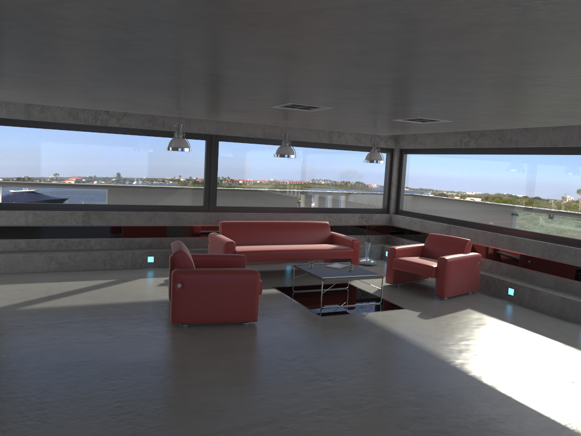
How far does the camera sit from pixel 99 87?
5177 mm

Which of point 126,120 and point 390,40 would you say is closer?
point 390,40

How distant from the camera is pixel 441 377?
4.84 metres

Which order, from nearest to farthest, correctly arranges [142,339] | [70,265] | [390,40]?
[390,40] → [142,339] → [70,265]

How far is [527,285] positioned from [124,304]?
6.00 metres

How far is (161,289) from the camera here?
7.56 m

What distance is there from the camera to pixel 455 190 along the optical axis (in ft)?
32.5

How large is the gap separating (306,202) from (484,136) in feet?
12.3

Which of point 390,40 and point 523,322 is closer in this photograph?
point 390,40

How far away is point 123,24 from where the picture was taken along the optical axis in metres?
2.65

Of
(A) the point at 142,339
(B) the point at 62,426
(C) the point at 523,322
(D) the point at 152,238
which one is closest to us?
(B) the point at 62,426

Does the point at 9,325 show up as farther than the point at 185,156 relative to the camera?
No

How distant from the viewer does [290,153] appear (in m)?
8.38

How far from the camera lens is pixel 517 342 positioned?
19.7ft

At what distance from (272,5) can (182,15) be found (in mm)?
494

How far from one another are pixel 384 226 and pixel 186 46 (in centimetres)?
891

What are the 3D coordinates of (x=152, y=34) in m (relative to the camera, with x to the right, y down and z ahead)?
(-0.78, -1.03, 2.84)

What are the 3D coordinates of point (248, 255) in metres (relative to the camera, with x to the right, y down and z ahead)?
(-0.69, 0.62, 8.30)

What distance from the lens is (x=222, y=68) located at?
3761mm

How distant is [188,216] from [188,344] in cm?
446

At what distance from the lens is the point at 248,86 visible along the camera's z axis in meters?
4.56

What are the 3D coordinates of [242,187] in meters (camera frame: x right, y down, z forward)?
(-0.96, -0.62, 10.07)

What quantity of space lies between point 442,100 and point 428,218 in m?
6.03
